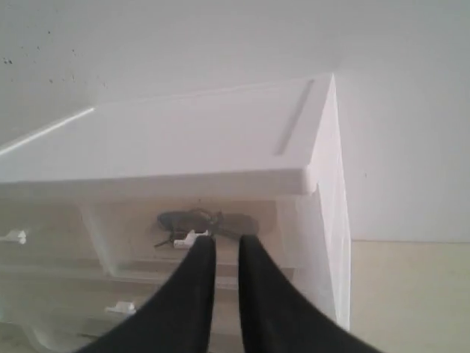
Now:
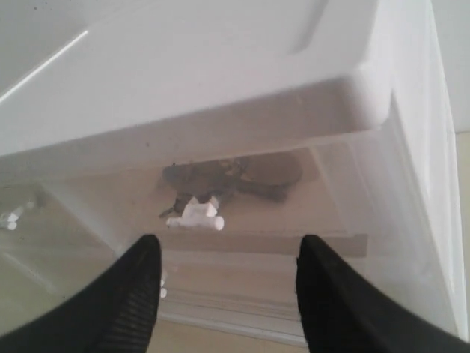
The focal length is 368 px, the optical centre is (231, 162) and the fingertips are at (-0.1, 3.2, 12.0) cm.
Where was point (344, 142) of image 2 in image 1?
[294, 200]
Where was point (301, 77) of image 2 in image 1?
[281, 166]
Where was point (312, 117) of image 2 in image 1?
[283, 183]
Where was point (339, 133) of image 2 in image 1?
[293, 194]
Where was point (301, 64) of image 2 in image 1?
[280, 161]
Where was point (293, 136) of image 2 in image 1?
[272, 190]
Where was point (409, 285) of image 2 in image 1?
[314, 294]
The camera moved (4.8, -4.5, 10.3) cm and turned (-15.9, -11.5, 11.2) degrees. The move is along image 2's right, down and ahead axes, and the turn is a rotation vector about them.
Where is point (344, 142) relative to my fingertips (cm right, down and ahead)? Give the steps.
Match in image 1: (294, 200)
Lens distortion: small
Without the rotation = (294, 200) rotated by (15.9, 11.5, -11.2) degrees = (372, 75)
Parallax in y = 75 − 142 = -67 px
Pixels from centre = 75 − 162 = -87 px
Depth = (focal length × move down − pixels from centre × move ahead) ÷ parallax = (368 × (-4.5) − (-87) × 10.3) ÷ (-67) = (-1656 − (-896.1)) ÷ (-67) = -759.9 ÷ (-67) = 11.3 cm
Right of the camera = (x − centre x) × depth ÷ focal length = (344 − 231) × 11.3 ÷ 368 = 3.5 cm
Down from the camera = (y − centre y) × depth ÷ focal length = (142 − 162) × 11.3 ÷ 368 = -0.6 cm
Offset = (right, down, depth) − fingertips = (3.5, -0.6, 11.3) − (-0.1, 3.2, 12.0) = (3.6, -3.8, -0.7) cm
Between the fingers? no
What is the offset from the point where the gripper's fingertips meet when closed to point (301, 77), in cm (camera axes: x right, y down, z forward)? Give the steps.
Match in image 1: (281, 166)
Lens distortion: small
Without the rotation = (281, 166) rotated by (15.9, 11.5, -11.2) degrees = (352, 41)
Parallax in x = 352 − 301 = 51 px
Pixels from centre = 352 − 231 = 121 px
Depth = (focal length × move right − pixels from centre × move ahead) ÷ parallax = (368 × 4.8 − 121 × 10.3) ÷ 51 = (1766.4 − 1246.3) ÷ 51 = 520.1 ÷ 51 = 10.2 cm
Right of the camera = (x − centre x) × depth ÷ focal length = (301 − 231) × 10.2 ÷ 368 = 1.9 cm
Down from the camera = (y − centre y) × depth ÷ focal length = (77 − 162) × 10.2 ÷ 368 = -2.4 cm
Offset = (right, down, depth) − fingertips = (1.9, -2.4, 10.2) − (-0.1, 3.2, 12.0) = (2.0, -5.6, -1.8) cm
Between the fingers? no
